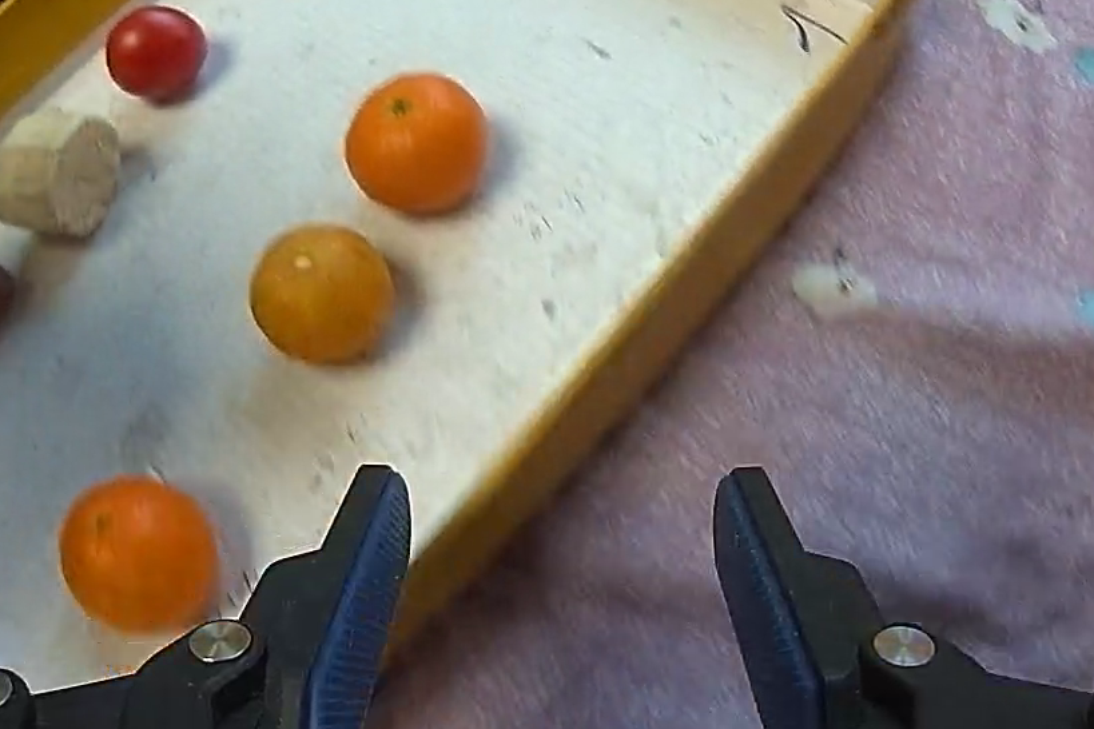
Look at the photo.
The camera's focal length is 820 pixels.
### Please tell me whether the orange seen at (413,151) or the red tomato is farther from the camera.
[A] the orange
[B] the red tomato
B

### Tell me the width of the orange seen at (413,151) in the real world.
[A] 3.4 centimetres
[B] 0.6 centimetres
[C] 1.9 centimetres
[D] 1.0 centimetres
A

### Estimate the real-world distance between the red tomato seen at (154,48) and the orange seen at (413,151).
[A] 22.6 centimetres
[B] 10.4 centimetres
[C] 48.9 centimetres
B

